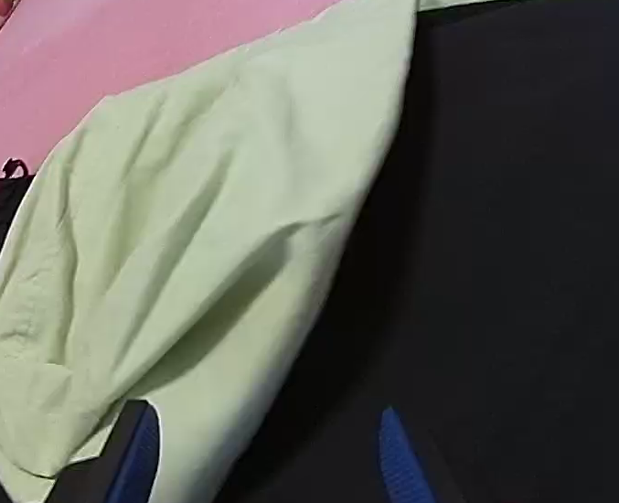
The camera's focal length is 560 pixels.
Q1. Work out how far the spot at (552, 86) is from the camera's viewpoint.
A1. ~20.9 centimeters

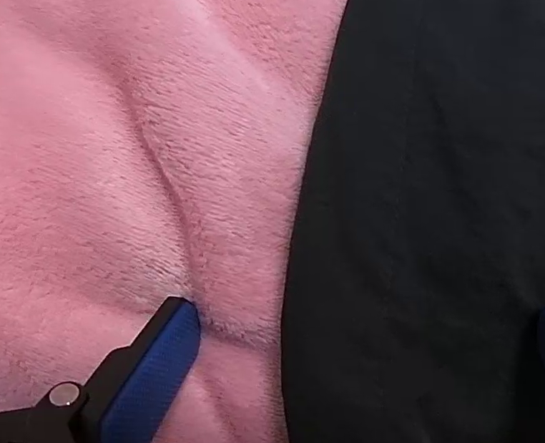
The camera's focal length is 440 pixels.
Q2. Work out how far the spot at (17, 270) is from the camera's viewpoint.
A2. ~10.2 centimeters

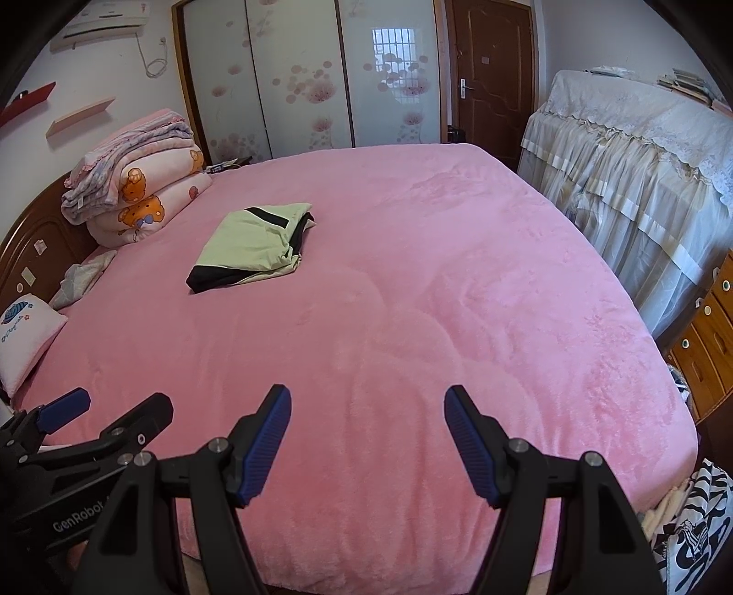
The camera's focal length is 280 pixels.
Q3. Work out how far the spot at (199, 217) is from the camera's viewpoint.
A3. ~89.4 centimeters

